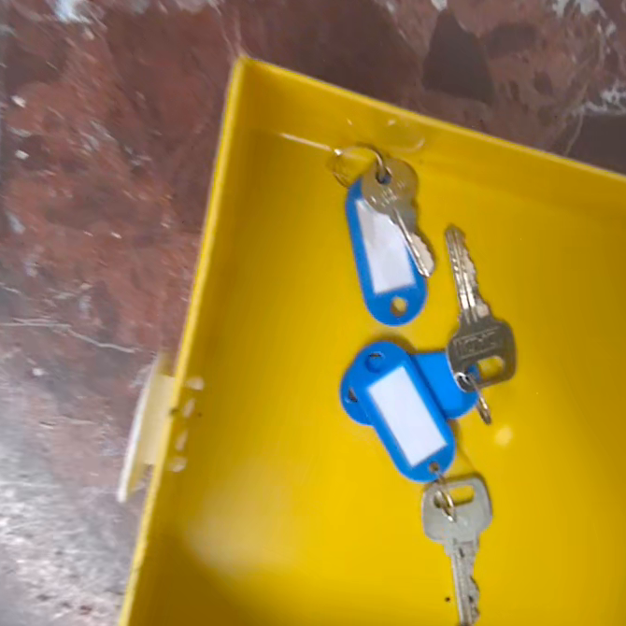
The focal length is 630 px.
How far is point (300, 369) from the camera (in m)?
0.218
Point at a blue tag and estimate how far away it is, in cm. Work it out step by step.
Position in the image: (391, 281)
Opposite edges: (346, 197), (410, 321)
Apparent size = √((410 - 346)² + (321 - 197)²) = 140 px
Physical size ≈ 4.5 cm
Distance = focal length × physical size / apparent size = 630 × 4.5 / 140 = 20.2 cm
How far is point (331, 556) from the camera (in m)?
0.224
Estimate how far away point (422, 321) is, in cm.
22.0
